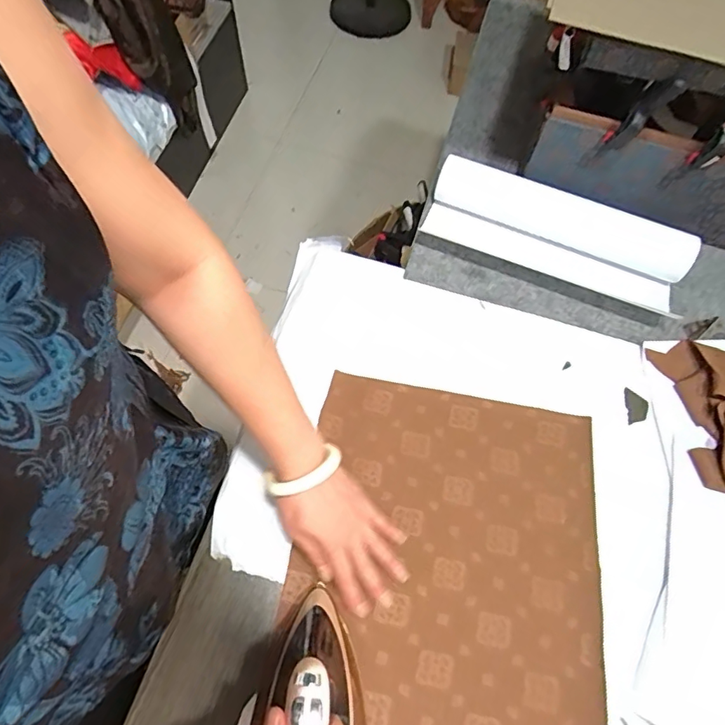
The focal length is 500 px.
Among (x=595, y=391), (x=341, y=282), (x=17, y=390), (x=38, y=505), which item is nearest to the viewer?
(x=17, y=390)

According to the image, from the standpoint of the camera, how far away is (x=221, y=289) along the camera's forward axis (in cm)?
39.3

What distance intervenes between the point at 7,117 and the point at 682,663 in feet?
2.358

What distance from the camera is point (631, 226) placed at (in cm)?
70.6

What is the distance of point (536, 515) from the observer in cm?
59.8

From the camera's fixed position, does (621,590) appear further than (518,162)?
No

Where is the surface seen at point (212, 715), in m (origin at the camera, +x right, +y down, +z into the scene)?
(-0.148, 0.349, 0.497)

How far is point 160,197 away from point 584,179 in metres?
0.639

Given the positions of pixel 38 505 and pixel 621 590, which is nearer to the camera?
pixel 38 505

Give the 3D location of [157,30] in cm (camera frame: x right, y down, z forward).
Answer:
(-44.8, -72.4, 109.8)

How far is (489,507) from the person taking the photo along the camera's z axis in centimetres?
59.9

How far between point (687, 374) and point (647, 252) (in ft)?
0.577

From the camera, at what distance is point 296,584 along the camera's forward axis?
1.812 ft

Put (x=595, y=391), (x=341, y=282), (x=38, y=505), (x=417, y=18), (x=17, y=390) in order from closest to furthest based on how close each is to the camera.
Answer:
1. (x=17, y=390)
2. (x=38, y=505)
3. (x=595, y=391)
4. (x=341, y=282)
5. (x=417, y=18)

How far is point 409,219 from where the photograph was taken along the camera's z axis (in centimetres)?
130.1

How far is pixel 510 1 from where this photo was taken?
0.941m

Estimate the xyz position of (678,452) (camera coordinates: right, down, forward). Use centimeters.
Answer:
(39.7, 11.4, 63.3)

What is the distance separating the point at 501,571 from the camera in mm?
570

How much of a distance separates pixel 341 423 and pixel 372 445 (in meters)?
0.047

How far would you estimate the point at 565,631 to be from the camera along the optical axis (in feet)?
1.784

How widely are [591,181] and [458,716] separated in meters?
0.703

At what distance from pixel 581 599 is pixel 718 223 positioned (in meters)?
0.570

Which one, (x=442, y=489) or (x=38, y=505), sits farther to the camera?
(x=442, y=489)
